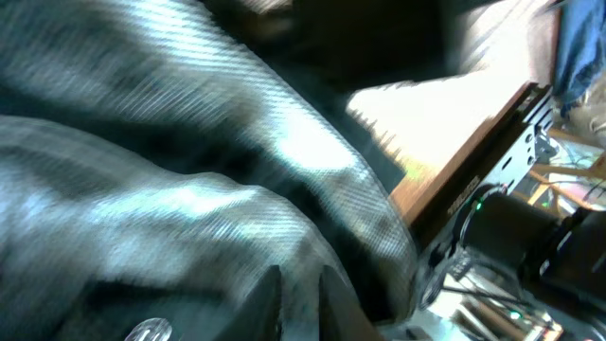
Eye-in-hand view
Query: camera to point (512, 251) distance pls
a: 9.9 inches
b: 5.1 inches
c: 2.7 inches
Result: a
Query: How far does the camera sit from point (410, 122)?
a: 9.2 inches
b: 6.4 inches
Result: a
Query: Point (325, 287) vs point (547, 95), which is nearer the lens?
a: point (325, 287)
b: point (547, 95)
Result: a
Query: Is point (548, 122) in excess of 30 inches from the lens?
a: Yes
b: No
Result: b
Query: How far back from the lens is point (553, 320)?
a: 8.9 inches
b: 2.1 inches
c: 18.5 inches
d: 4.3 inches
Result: a
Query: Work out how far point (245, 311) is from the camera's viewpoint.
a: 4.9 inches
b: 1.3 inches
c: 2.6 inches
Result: c
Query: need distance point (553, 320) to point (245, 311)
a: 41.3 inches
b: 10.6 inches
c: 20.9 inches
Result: b
